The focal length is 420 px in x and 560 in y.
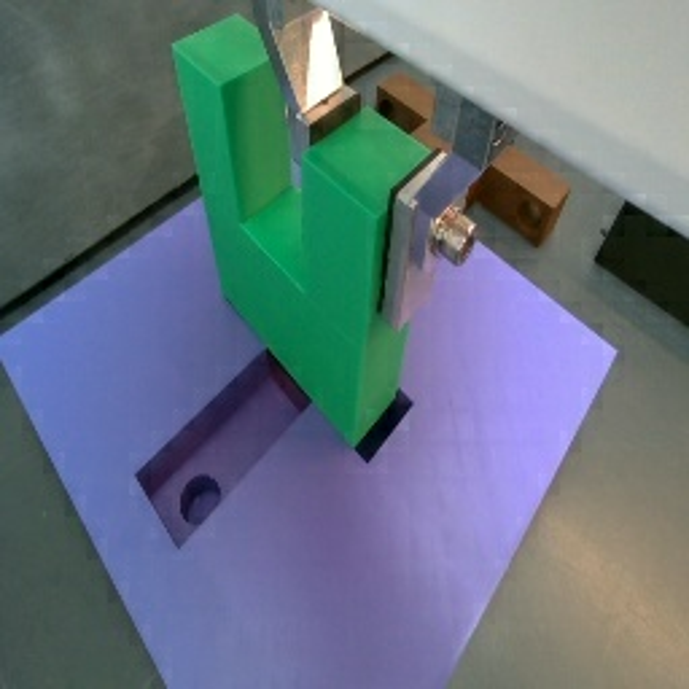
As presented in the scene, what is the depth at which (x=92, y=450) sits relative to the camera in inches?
7.24

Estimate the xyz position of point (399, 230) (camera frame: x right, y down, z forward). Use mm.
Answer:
(18, -25, 118)

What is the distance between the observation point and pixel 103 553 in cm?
16.4

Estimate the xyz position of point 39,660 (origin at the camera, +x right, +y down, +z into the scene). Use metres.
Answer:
(-0.136, 0.108, 0.192)

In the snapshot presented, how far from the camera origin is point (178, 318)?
22.0 cm

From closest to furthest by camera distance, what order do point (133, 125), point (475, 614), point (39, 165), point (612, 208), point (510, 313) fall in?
point (475, 614), point (510, 313), point (39, 165), point (133, 125), point (612, 208)

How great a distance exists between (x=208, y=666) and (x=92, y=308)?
0.149 m

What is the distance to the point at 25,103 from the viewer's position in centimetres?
28.3

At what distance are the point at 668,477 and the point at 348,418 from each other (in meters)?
0.204

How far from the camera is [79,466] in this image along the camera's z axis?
18.0cm

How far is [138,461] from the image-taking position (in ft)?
0.600

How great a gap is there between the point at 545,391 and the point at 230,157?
0.167 m

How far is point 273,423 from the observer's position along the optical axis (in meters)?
0.217

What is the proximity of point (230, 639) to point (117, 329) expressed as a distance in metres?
0.130

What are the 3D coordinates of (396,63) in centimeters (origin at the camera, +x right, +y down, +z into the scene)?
(6.8, -24.0, 47.1)

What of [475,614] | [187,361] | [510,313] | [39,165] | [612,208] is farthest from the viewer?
[612,208]

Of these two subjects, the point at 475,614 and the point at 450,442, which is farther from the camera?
the point at 450,442

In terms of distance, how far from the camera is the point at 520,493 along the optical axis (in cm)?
18.2

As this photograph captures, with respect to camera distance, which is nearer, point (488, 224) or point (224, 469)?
point (224, 469)

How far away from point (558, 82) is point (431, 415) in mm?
148

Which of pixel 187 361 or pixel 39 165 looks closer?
pixel 187 361

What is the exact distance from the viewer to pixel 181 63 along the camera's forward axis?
159 millimetres

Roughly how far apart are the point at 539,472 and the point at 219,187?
16.9cm
